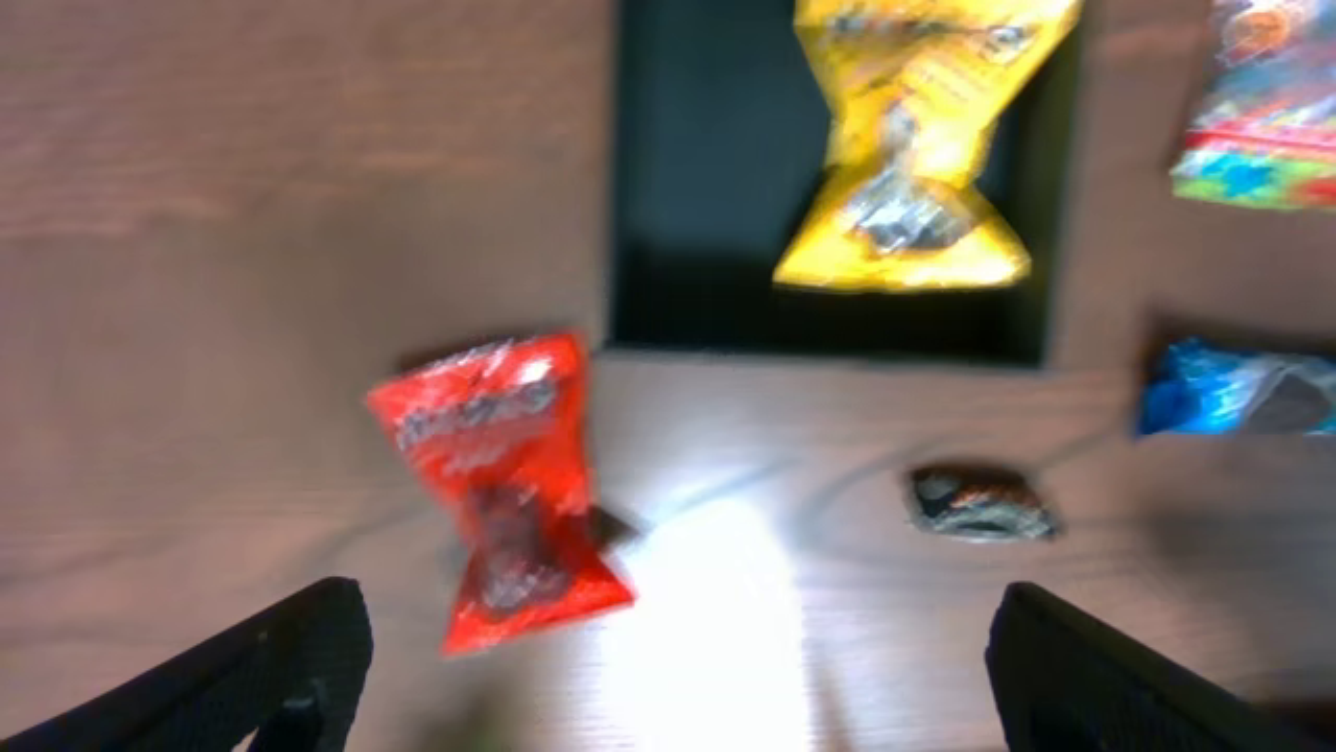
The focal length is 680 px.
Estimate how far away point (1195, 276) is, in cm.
35.6
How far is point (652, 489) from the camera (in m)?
0.388
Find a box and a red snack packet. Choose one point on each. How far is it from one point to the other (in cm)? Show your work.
Box: pixel (721, 107), depth ~ 35.1 cm
Red snack packet: pixel (481, 414), depth ~ 36.1 cm
Gap in the image plane ~ 20.4 cm
Depth gap = 36.1 - 35.1 = 1.0 cm
Straight-line distance = sqrt(gap in the image plane**2 + depth gap**2) = sqrt(20.4**2 + 1.0**2) = 20.4 cm
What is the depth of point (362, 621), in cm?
9.6
